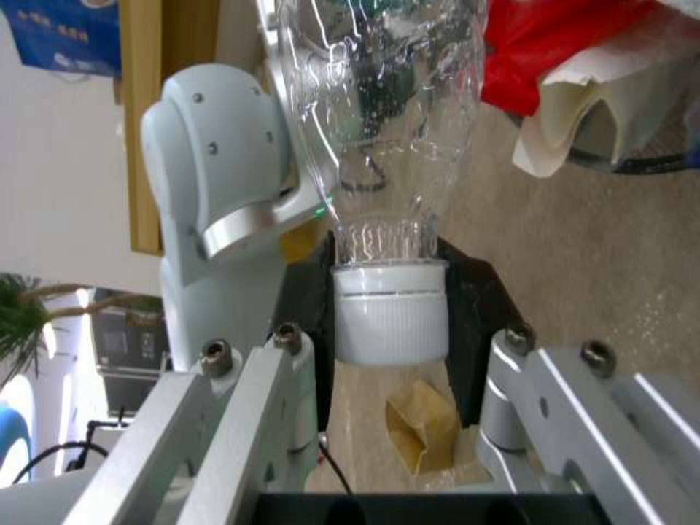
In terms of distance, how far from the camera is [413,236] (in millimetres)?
115

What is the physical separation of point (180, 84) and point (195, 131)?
0.029m

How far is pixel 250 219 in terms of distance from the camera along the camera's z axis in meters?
0.243

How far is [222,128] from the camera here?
0.229 meters

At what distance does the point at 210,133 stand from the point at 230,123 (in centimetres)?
1.4

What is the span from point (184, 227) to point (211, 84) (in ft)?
0.241

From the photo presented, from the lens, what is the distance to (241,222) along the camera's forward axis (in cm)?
24.1

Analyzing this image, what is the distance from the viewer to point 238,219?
0.241 meters

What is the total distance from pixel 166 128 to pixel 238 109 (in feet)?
0.149

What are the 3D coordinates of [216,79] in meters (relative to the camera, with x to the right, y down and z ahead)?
(-0.086, -0.089, 0.235)

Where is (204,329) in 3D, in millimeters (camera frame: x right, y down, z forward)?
(-114, 41, 283)

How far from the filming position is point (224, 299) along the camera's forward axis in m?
0.283

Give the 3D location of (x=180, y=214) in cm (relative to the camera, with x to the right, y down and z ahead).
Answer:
(-11.1, -2.3, 23.7)

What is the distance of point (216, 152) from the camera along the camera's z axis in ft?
0.752

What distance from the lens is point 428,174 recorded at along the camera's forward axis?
0.114 meters

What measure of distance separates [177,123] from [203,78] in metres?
0.028

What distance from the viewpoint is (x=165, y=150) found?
8.84 inches
